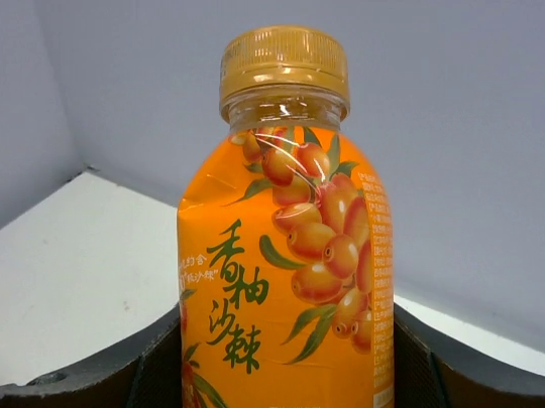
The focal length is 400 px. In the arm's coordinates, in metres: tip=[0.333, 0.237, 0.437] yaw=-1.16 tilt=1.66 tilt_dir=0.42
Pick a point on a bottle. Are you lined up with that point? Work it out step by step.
Bottle: pixel (284, 271)
Spot straight below the gripper: (288, 295)
Error right in the picture: about -0.005 m
Error up in the picture: about -0.034 m (as if seen from straight overhead; perspective puts the point's pixel above the landing spot)
Picture right, in the arm's axes = (cos(yaw), sin(yaw)) = (cos(-1.16), sin(-1.16)) = (0.399, -0.917)
Picture up, in the arm's axes = (-sin(yaw), cos(yaw)) = (0.917, 0.399)
Move = error right * picture right + error up * picture up = -0.005 * (0.399, -0.917) + (-0.034) * (0.917, 0.399) = (-0.033, -0.009) m
Target = tip + move = (0.333, 0.237) + (-0.033, -0.009) = (0.300, 0.228) m
Length of the move = sqrt((-0.033)^2 + (-0.009)^2) = 0.034 m
Lined up (within 0.02 m)? 0.034 >= 0.02, so no
